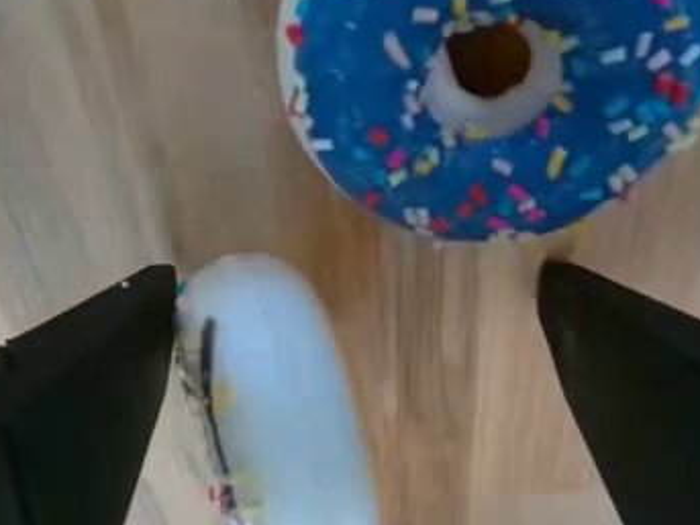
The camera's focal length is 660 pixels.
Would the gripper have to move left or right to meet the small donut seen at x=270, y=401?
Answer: left
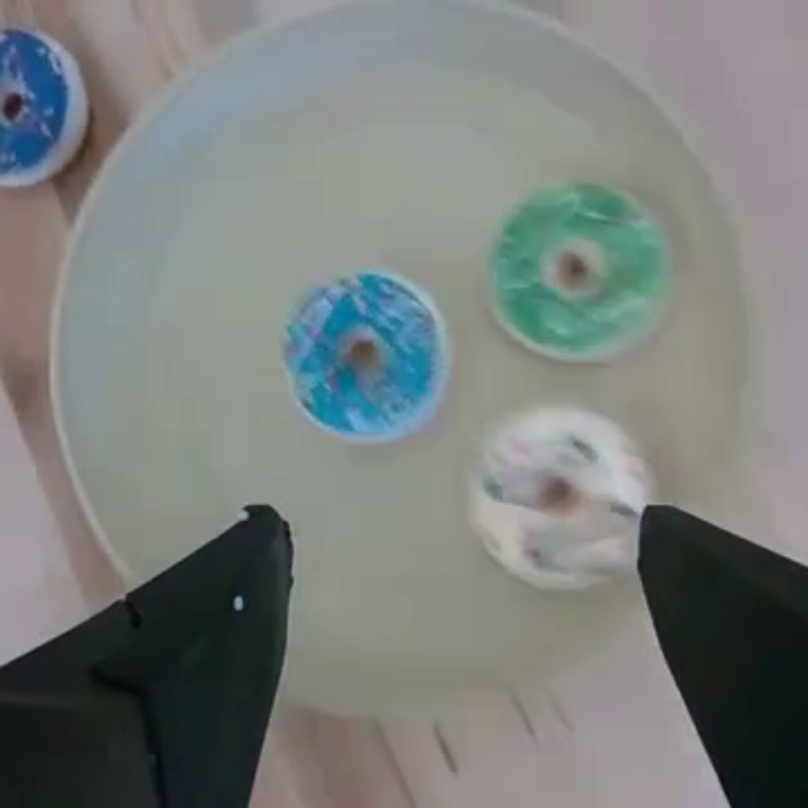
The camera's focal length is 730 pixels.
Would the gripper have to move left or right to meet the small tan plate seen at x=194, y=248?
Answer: left
